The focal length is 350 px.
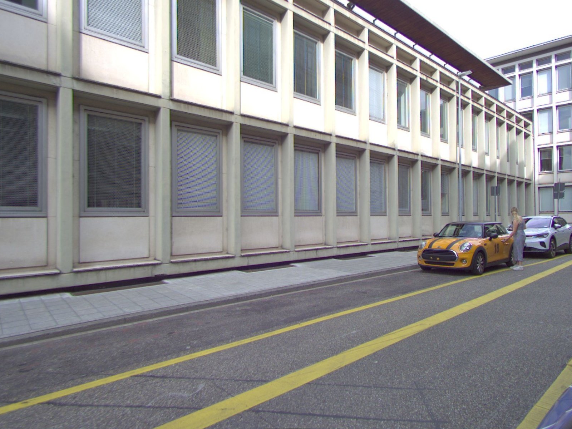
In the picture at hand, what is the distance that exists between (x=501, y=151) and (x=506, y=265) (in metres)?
15.9

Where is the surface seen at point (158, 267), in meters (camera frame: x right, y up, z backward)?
(-2.88, -1.16, -8.16)

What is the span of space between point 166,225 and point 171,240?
1.83ft

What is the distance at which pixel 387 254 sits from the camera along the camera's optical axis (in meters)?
13.2

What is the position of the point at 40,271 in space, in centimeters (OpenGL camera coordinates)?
(-455, -102, -671)

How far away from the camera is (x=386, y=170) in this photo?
1464cm

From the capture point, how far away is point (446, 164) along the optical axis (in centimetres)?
1773

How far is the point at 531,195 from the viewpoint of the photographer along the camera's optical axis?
89.8ft

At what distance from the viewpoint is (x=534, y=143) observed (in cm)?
2734

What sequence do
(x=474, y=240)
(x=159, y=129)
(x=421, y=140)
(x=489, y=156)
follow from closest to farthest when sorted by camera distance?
1. (x=159, y=129)
2. (x=474, y=240)
3. (x=421, y=140)
4. (x=489, y=156)

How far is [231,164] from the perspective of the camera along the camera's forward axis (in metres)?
9.61

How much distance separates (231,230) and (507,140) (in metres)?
22.1

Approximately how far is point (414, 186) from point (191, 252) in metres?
11.0

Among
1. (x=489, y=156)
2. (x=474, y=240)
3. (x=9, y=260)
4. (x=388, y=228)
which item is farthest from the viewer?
(x=489, y=156)

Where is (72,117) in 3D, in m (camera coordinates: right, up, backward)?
(-4.20, 1.84, -7.09)

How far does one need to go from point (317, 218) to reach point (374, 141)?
14.5 feet

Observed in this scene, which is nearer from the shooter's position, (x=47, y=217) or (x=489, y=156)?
(x=47, y=217)

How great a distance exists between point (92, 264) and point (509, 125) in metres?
25.9

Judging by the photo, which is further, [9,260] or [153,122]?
[153,122]

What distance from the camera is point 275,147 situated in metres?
10.8

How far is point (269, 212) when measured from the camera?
10.6 metres

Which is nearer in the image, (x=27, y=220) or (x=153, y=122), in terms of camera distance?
(x=27, y=220)

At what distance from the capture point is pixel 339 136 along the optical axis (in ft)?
40.1
